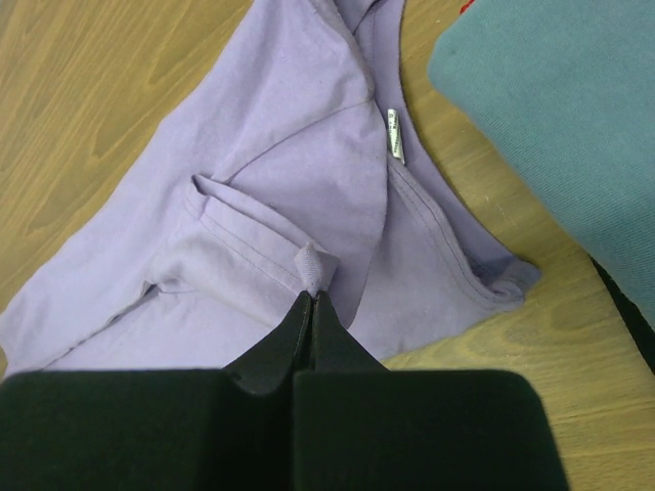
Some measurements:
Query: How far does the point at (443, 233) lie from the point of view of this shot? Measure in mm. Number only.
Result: 207
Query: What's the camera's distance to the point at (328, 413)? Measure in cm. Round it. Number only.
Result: 3
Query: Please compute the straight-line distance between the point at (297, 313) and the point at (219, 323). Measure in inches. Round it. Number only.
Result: 8
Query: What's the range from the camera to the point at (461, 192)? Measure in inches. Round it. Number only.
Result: 8
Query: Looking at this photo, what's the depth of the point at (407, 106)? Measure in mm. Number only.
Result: 218
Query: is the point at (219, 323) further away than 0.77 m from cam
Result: No
